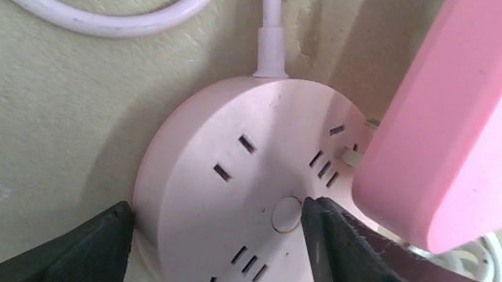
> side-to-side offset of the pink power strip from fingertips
Right 3.0 inches.
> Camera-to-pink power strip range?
4.7 inches.
